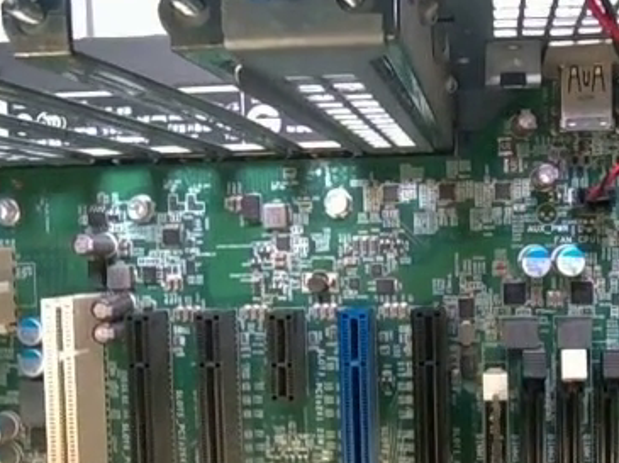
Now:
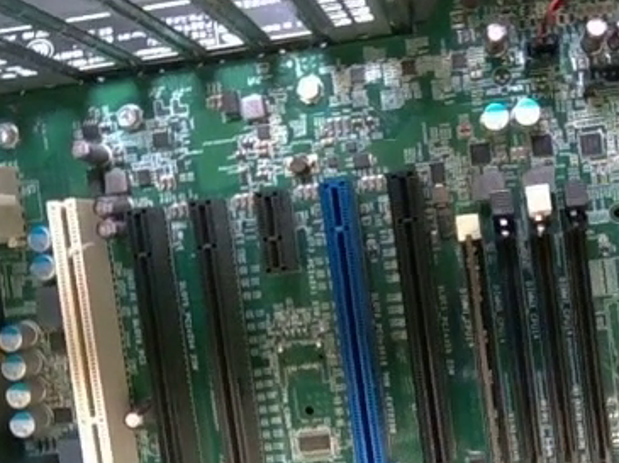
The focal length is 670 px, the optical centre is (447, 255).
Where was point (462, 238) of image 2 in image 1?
[487, 395]
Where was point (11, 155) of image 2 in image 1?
[9, 233]
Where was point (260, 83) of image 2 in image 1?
[284, 189]
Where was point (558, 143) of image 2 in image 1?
[599, 292]
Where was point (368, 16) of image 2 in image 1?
[410, 142]
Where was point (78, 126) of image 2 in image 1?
[84, 211]
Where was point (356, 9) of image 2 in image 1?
[400, 139]
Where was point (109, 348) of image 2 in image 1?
out of view
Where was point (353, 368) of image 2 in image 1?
out of view
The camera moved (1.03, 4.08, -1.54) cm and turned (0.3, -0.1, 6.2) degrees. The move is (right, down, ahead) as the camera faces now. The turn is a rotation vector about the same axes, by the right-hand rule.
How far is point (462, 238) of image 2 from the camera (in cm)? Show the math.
Same point in image 1: (487, 395)
Lens distortion: small
With the camera's turn undone = (487, 395) rotated by (-0.3, 0.1, -6.2) degrees = (503, 393)
Parallax in y = 393 - 238 = 155 px
Pixels from centre = 393 - 255 = 138 px
Depth = (focal length * move down - pixels from centre * move ahead) / parallax = (670 * 4.08 - 138 * (-1.54)) / 155 = (2733.6 - (-212.52)) / 155 = 2946.12 / 155 = 19.0 cm
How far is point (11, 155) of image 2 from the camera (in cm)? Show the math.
Same point in image 1: (9, 233)
Lens distortion: too large to triangulate
Depth ≈ 21.4 cm
